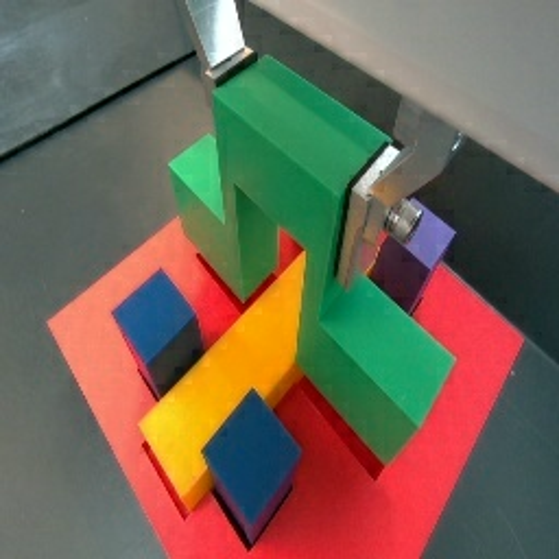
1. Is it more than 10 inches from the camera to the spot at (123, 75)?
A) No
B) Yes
B) Yes
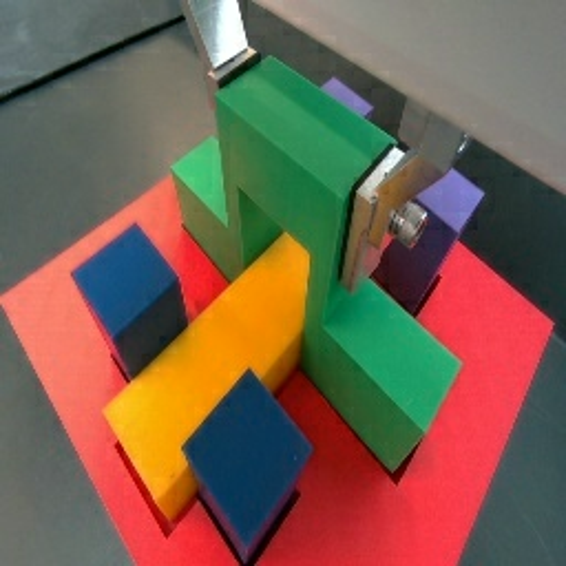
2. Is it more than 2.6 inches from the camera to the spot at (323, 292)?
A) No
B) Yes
B) Yes
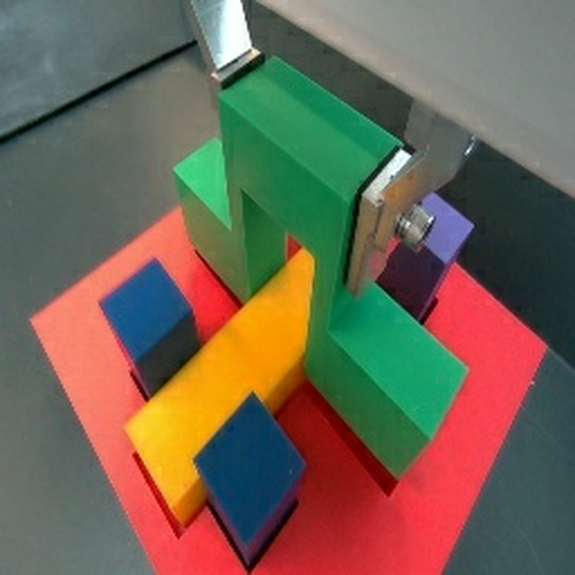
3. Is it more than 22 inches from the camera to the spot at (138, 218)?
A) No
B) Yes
A) No
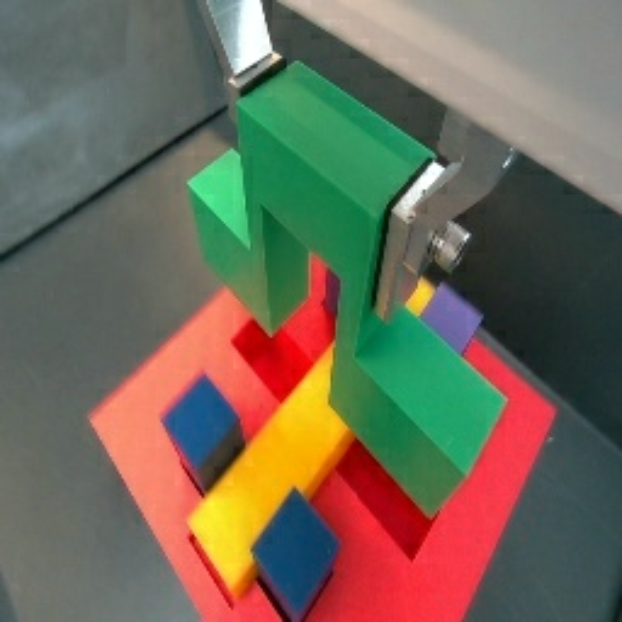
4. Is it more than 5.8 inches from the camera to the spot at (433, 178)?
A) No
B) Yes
A) No
